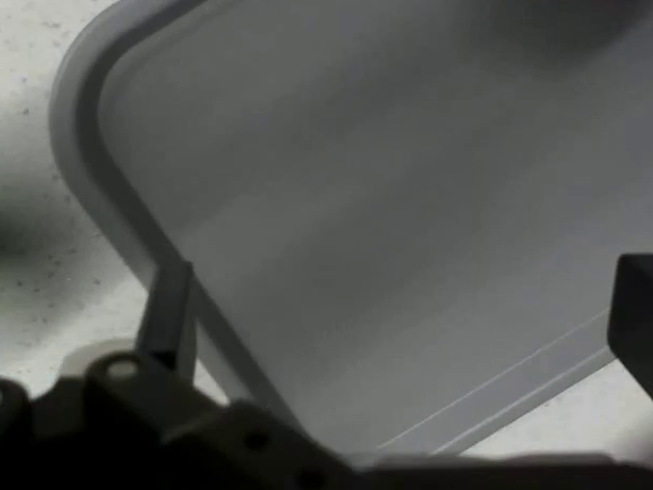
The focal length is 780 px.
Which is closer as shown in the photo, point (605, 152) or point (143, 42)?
point (143, 42)

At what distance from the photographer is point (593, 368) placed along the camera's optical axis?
46.4 cm

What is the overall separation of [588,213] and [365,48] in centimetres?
15.8

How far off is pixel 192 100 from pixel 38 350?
14.3 centimetres

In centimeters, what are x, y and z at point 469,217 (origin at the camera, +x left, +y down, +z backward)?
(-7.2, -1.4, -40.4)

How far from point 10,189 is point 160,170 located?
0.217ft

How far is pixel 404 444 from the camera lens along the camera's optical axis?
1.485 feet

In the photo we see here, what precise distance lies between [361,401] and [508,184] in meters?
0.141

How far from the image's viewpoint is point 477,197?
0.400 metres

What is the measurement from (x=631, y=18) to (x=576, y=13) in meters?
0.030

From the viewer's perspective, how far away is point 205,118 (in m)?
0.341

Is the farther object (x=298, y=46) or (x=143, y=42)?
(x=298, y=46)

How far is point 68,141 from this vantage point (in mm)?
312

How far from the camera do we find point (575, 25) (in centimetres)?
37.5

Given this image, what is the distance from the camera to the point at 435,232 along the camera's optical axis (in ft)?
1.317

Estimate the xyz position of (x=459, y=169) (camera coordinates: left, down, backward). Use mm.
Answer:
(-65, -37, -390)

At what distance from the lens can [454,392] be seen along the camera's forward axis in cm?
45.1

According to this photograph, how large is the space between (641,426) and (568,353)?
9.5 cm

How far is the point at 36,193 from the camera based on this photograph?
335mm

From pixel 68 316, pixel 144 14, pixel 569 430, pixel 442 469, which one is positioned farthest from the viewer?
pixel 569 430

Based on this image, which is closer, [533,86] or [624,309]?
[624,309]

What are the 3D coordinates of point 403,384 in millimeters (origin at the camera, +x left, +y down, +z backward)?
(-41, 76, -438)

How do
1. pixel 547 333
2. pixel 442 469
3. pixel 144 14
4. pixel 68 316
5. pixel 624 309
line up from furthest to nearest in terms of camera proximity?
1. pixel 547 333
2. pixel 68 316
3. pixel 144 14
4. pixel 624 309
5. pixel 442 469
